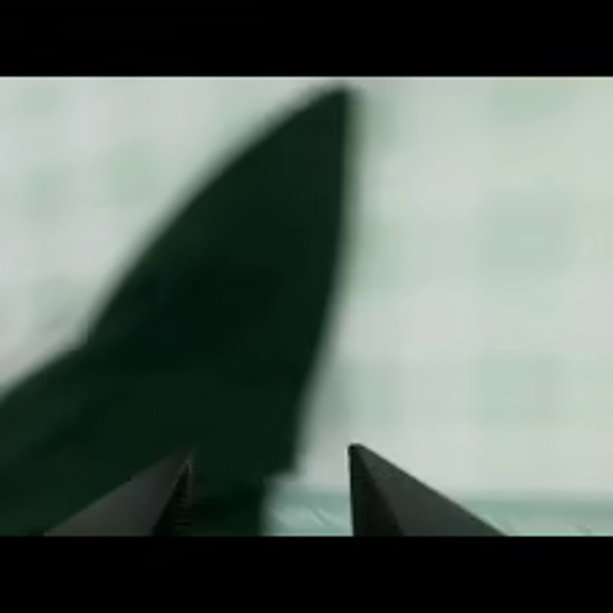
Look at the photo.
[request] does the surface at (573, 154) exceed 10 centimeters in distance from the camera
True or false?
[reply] true
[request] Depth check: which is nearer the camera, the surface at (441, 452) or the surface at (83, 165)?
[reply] surface at (441, 452)
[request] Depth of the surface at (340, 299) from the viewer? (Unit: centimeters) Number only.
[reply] 35.9
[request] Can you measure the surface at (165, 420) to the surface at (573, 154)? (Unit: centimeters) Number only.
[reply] 27.7
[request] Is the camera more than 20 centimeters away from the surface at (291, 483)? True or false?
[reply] true
